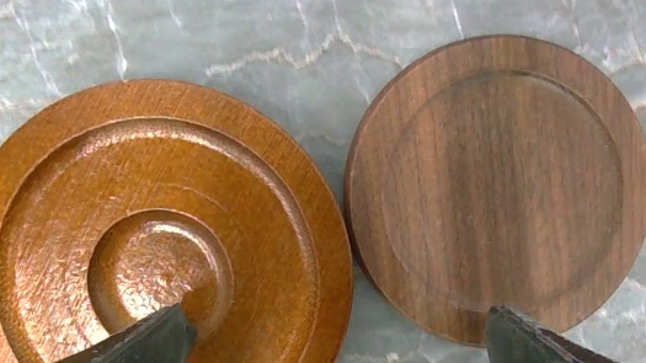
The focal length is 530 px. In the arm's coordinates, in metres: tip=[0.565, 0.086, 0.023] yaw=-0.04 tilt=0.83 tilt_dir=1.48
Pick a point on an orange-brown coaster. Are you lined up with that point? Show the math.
Orange-brown coaster: at (153, 202)
Spot straight below the gripper: (335, 316)
Error right in the image ≈ -0.049 m
Error up in the image ≈ 0.032 m
Image right, in the arm's axes = (cos(yaw), sin(yaw)) = (cos(-0.04), sin(-0.04)) = (0.999, -0.040)
Image up, in the arm's axes = (-sin(yaw), cos(yaw)) = (0.040, 0.999)
Move = error right × image right + error up × image up = -0.049 × (0.999, -0.040) + 0.032 × (0.040, 0.999) = (-0.048, 0.034) m
New position = tip + move = (0.565, 0.086) + (-0.048, 0.034) = (0.517, 0.120) m
Length of the move = √((-0.048)² + 0.034²) = 0.059 m
Lined up (within 0.02 m)? 0.059 ≥ 0.02, so no
